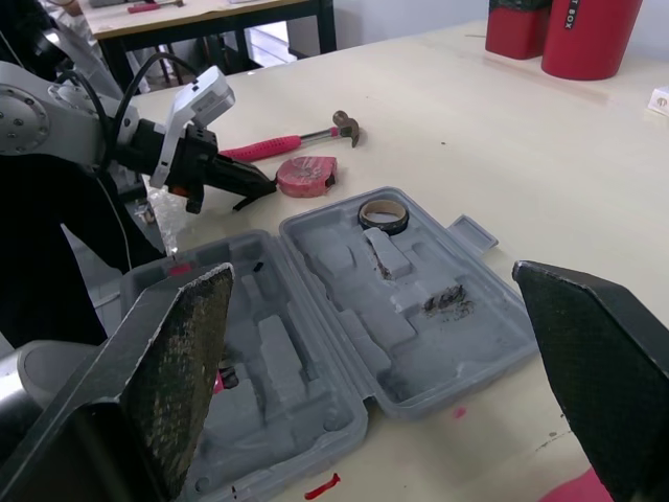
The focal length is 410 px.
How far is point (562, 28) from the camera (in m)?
0.55
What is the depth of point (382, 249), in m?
0.32
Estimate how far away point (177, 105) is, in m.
0.35
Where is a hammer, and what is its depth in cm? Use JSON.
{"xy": [347, 128], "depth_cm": 49.3}
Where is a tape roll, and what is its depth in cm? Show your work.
Pixel: (382, 206)
Edge pixels: (360, 209), (407, 222)
Size in the image = √((407 − 360)² + (222 − 209)²) = 49 px
Physical size ≈ 4.3 cm
Depth = focal length × physical size ÷ size in the image = 410 × 4.3 ÷ 49 = 36.0 cm
